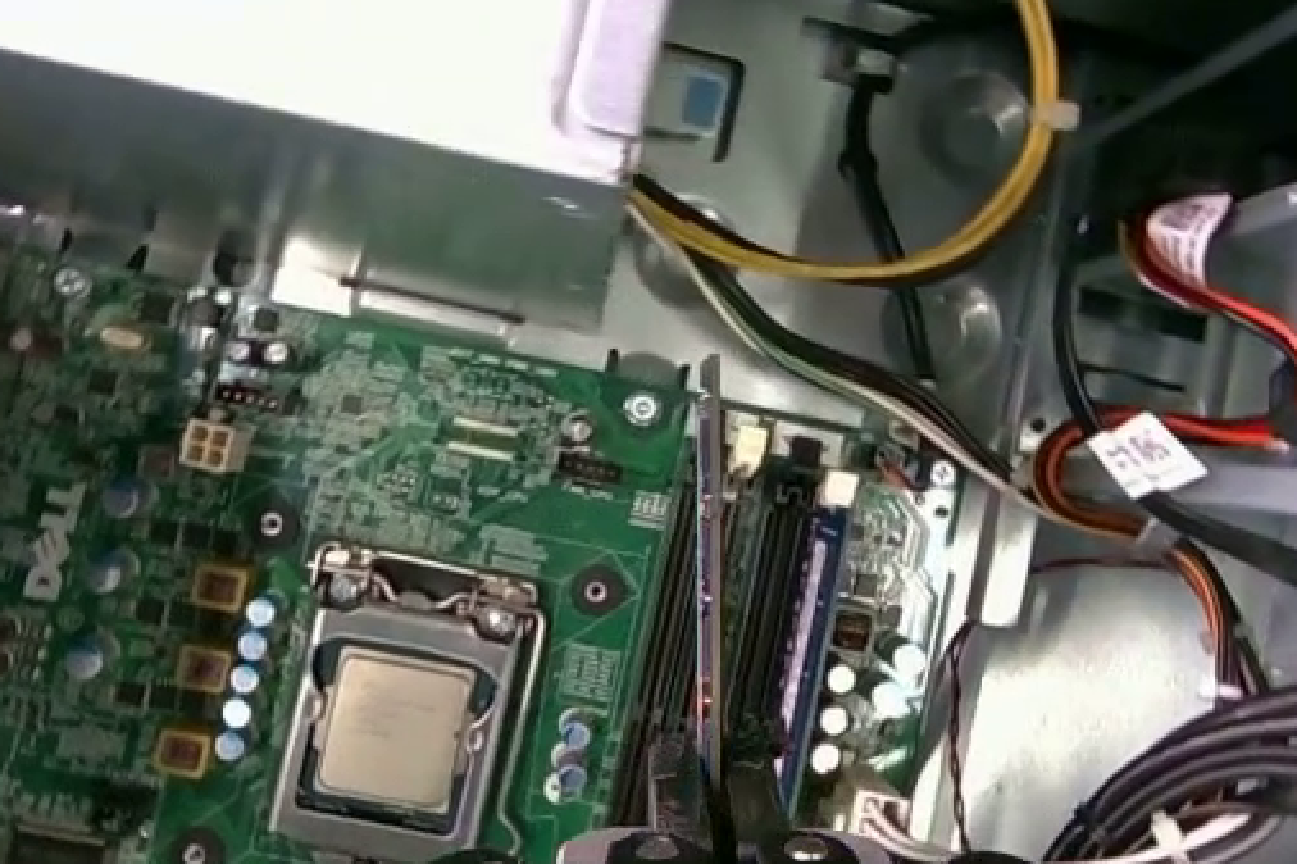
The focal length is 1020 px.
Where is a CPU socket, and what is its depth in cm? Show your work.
Position in the image: (416, 683)
Edges: (382, 862), (436, 562)
Apparent size = sqrt((436 - 382)**2 + (862 - 562)**2) = 305 px
Real size ~ 6.7 cm
Depth = focal length * real size / apparent size = 1020 * 6.7 / 305 = 22.4 cm
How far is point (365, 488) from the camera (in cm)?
23.2
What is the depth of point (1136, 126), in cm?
23.3
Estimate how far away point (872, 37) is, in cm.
25.6
